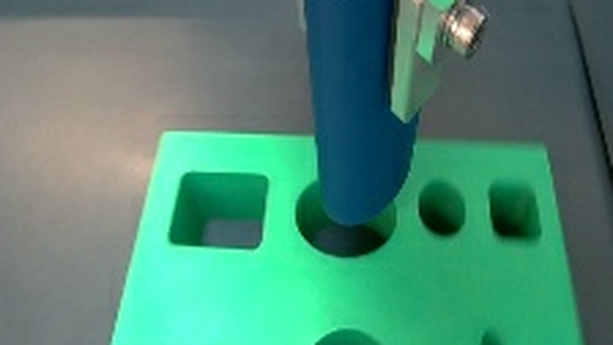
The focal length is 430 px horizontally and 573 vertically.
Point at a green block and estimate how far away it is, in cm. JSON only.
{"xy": [469, 277], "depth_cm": 21.7}
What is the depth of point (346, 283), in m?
0.218
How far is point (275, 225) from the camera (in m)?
0.232
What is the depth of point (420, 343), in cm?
20.4
